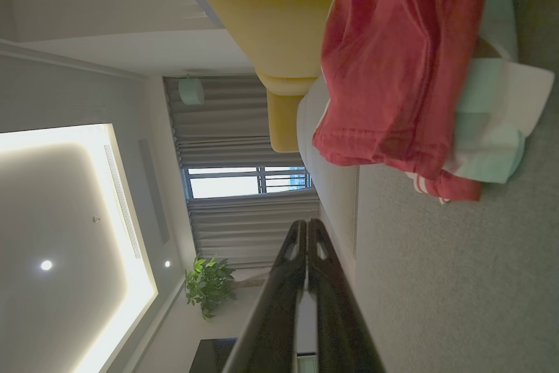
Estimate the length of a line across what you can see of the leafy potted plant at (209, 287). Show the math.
Actual span ~ 76.1 cm
Edge pixels: (209, 259), (209, 318)
Apparent span = 318 - 259 = 59 px
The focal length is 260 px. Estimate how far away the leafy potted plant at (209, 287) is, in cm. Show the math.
Depth = focal length * actual span / apparent span = 260 * 76.1 / 59 = 335.4 cm
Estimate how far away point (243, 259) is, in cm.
424.3
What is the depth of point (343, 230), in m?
0.69
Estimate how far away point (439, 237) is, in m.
0.18
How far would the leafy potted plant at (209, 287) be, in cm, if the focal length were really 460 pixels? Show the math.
Depth = focal length * actual span / apparent span = 460 * 76.1 / 59 = 593.3 cm
